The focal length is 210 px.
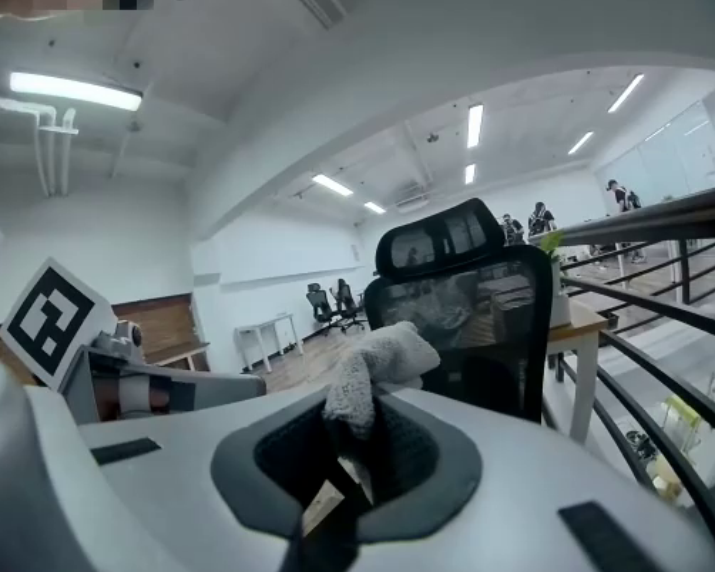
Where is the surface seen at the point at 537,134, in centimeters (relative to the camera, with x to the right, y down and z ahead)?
(422.3, -348.3, 344.9)

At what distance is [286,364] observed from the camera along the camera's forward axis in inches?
123.24

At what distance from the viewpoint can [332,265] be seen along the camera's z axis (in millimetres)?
5715

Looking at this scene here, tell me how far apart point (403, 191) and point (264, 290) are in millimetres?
4809

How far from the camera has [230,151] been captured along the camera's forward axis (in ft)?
6.444

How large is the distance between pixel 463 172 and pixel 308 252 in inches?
185.16

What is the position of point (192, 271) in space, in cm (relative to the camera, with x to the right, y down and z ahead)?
(-216.6, -17.8, 242.2)

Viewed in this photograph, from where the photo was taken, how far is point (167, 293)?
2223 millimetres

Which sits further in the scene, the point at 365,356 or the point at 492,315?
the point at 492,315

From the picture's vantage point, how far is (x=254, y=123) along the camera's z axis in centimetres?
175.9

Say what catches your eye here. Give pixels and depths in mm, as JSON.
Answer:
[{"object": "cloth", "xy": [373, 366], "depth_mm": 106}]

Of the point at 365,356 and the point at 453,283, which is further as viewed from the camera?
the point at 453,283

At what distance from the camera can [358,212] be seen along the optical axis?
20.536 ft

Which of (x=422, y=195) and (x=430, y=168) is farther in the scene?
(x=422, y=195)

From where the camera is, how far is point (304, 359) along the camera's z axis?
3.236 m

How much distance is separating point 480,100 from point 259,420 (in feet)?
14.702

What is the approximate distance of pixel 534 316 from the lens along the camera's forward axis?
39.7 centimetres

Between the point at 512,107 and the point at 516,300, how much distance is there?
456.0cm
